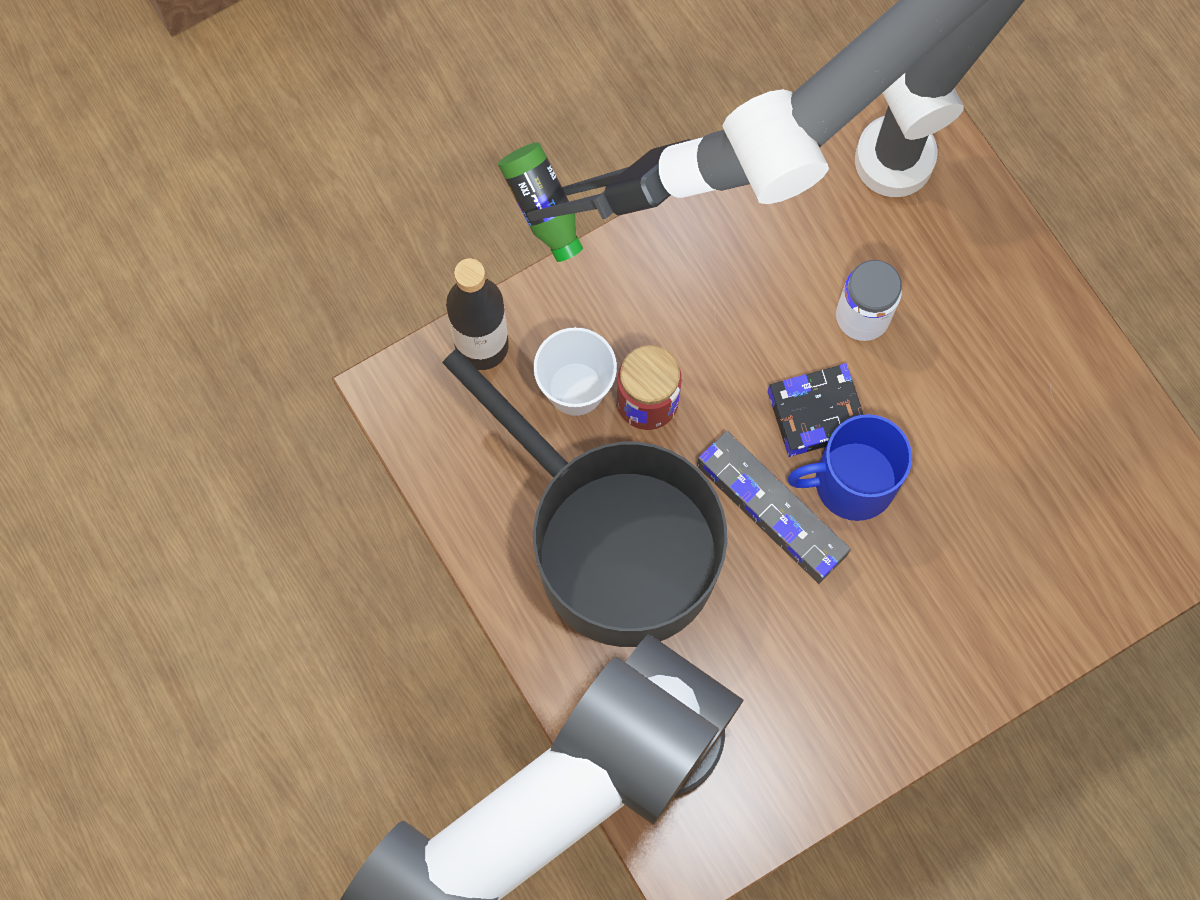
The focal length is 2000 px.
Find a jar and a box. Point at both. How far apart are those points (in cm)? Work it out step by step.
Jar: pixel (869, 300), depth ≈ 213.5 cm
Box: pixel (773, 507), depth ≈ 214.7 cm
Gap across the image ≈ 24.3 cm
Depth gap = 214.7 − 213.5 = 1.2 cm
Straight-line distance = √(gap across the image² + depth gap²) = √(24.3² + 1.2²) = 24.3 cm
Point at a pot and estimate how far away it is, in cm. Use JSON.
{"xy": [617, 530], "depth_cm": 217.4}
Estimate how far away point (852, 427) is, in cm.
213.1
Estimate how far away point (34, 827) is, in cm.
286.3
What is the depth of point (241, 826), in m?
2.86
